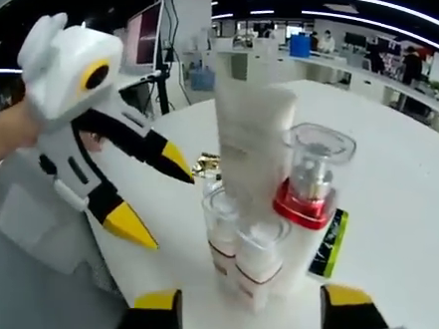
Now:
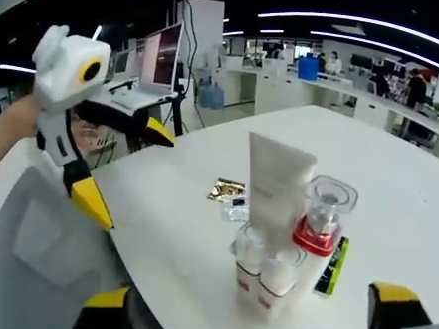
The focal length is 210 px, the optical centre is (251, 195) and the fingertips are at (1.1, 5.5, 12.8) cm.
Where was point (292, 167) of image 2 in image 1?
[266, 113]
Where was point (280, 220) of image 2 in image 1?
[256, 183]
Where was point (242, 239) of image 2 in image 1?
[210, 211]
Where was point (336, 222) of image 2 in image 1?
[329, 182]
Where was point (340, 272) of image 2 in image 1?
[339, 250]
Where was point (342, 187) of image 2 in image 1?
[335, 135]
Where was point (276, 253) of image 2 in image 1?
[250, 226]
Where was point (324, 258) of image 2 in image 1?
[316, 232]
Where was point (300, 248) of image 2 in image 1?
[283, 219]
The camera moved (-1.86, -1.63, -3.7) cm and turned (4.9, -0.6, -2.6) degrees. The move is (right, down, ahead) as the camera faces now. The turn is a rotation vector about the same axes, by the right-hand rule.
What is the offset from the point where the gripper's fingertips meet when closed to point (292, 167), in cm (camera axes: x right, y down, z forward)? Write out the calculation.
Match in image 1: (266, 113)
Lens distortion: too large to triangulate
Depth by eye ~ 15.2 cm
Right of the camera = (x - centre x) * depth / focal length = (292 - 251) * 15.2 / 210 = 3.0 cm
Down from the camera = (y - centre y) * depth / focal length = (167 - 195) * 15.2 / 210 = -2.0 cm
From the fingertips = (right, down, depth) - fingertips = (3.0, -2.0, 15.2) - (1.1, 5.5, 12.8) = (1.9, -7.5, 2.4) cm
Between the fingers? no
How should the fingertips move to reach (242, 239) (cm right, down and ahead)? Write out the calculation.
Match in image 1: (210, 211)
Lens distortion: small
Without the rotation = (210, 211) rotated by (-4.9, 0.6, 2.6) degrees = (211, 227)
Disparity in x = 211 - 242 = -31 px
Pixels from centre = 211 - 251 = -40 px
Depth = (focal length * move right - pixels from centre * move ahead) / disparity = (210 * (-1.86) - (-40) * (-3.7)) / (-31) = (-390.6 - 148) / (-31) = -538.6 / (-31) = 17.4 cm
Right of the camera = (x - centre x) * depth / focal length = (242 - 251) * 17.4 / 210 = -0.7 cm
Down from the camera = (y - centre y) * depth / focal length = (239 - 195) * 17.4 / 210 = 3.6 cm
From the fingertips = (right, down, depth) - fingertips = (-0.7, 3.6, 17.4) - (1.1, 5.5, 12.8) = (-1.8, -1.9, 4.6) cm
Between the fingers? no
